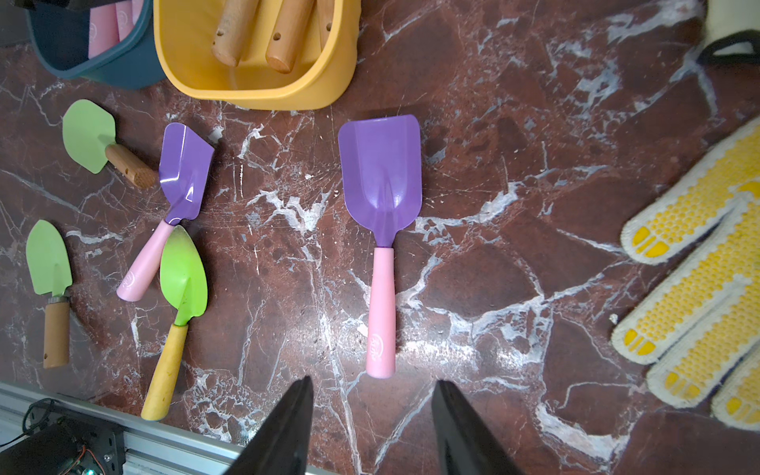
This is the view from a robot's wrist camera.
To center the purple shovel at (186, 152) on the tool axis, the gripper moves 0.200 meters to the left and 0.037 meters up.
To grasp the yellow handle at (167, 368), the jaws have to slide left.
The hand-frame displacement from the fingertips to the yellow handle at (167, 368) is 0.237 meters to the left, 0.174 meters down and 0.148 meters forward.
